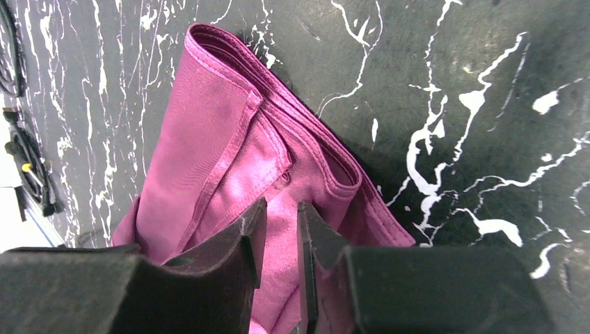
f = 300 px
For this image, determine the depth of the spot at pixel (448, 120). [centimetres] Digits only. -> 11.6
How far from the camera would you say the spot at pixel (317, 71) is, in centimetres? Digits only. -> 14.4
how far away is the spot at pixel (129, 142) from the camera in this shot
[centimetres] Digits only. -> 27.7
